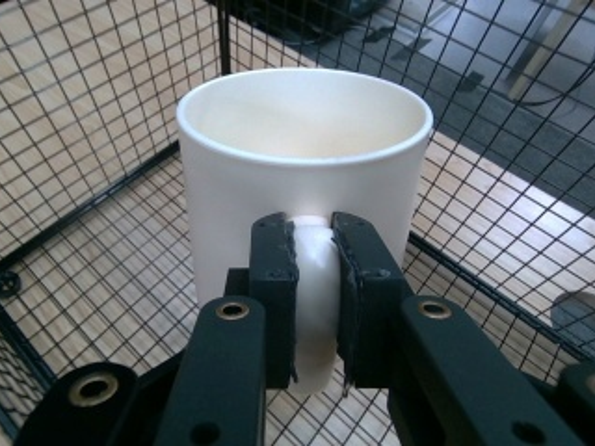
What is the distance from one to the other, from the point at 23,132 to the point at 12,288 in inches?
5.13

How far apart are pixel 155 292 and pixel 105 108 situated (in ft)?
0.546

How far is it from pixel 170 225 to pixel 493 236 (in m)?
0.213

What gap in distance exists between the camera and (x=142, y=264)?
0.237 m

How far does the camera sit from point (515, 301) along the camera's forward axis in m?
0.248

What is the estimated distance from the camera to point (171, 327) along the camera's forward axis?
0.219 metres

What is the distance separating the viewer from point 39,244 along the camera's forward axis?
0.236 meters

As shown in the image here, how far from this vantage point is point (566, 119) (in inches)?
45.35

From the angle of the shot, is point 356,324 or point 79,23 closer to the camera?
point 356,324

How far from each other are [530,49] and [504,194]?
1277mm

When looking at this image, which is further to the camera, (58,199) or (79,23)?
(79,23)

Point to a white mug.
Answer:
(302,168)

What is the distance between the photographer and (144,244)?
24.5 centimetres

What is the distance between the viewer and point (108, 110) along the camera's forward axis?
30.7cm

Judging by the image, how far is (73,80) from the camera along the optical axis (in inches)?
12.64

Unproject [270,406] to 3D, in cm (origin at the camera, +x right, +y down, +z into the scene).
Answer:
(-1.4, 9.2, 20.2)

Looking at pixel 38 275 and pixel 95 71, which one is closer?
pixel 38 275

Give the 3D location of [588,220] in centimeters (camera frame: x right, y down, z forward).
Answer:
(20.4, -0.2, 29.3)
